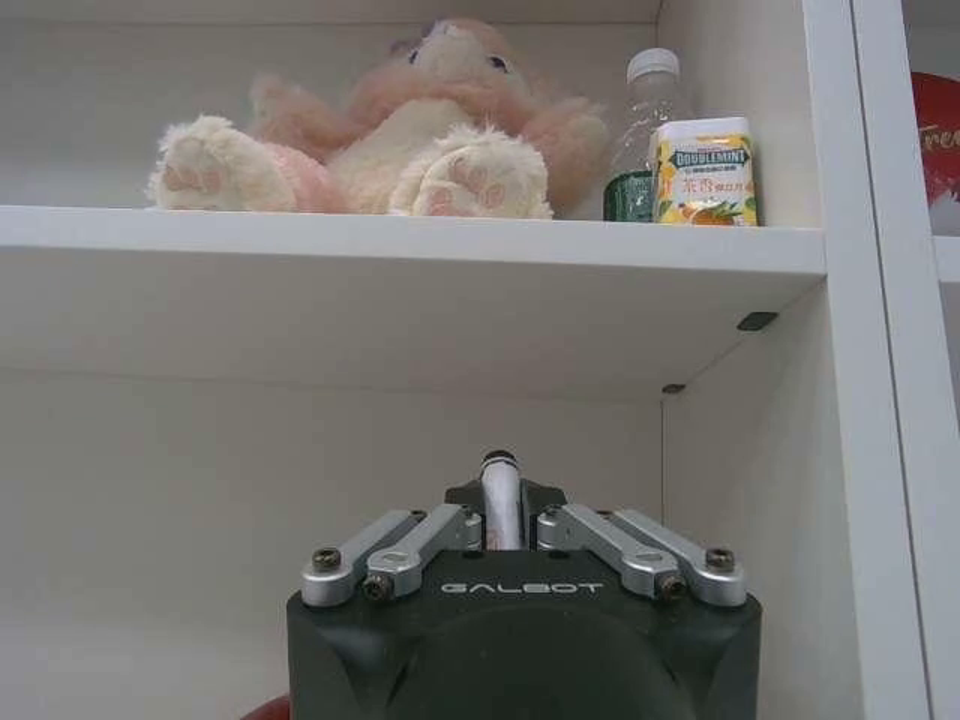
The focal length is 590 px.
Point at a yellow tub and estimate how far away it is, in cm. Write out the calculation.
Pixel: (704, 171)
Opposite edges: (651, 177), (753, 170)
Apparent span = sqrt((753 - 651)**2 + (177 - 170)**2) = 102 px
Physical span ~ 4.5 cm
Distance = focal length * physical span / apparent span = 590 * 4.5 / 102 = 26.0 cm
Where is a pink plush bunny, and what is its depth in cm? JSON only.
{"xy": [393, 126], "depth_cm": 37.3}
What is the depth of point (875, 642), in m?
0.176
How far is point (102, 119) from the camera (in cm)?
53.0
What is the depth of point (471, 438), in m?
0.435
